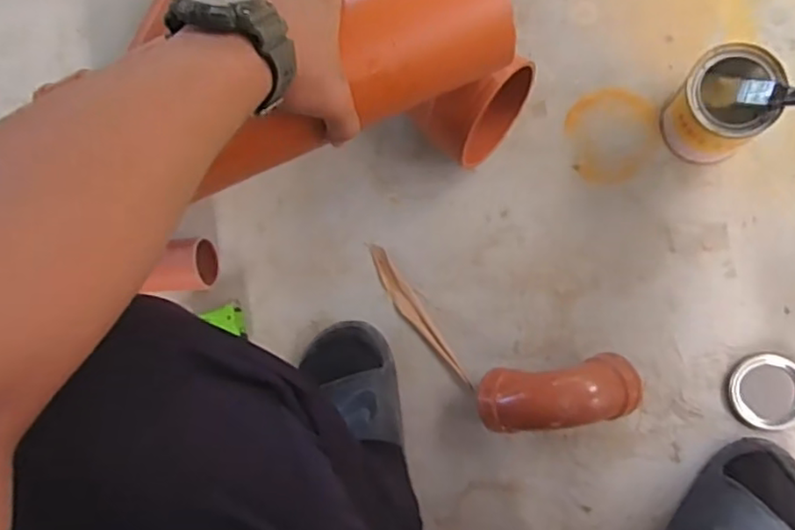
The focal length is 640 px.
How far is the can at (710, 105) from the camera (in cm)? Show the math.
Edges: (667, 146), (778, 59)
Physical span ≈ 13.3 cm
Span in pixels = √((778 - 667)² + (146 - 59)²) = 141 px
Distance = focal length × physical span / span in pixels = 640 × 13.3 / 141 = 60.4 cm
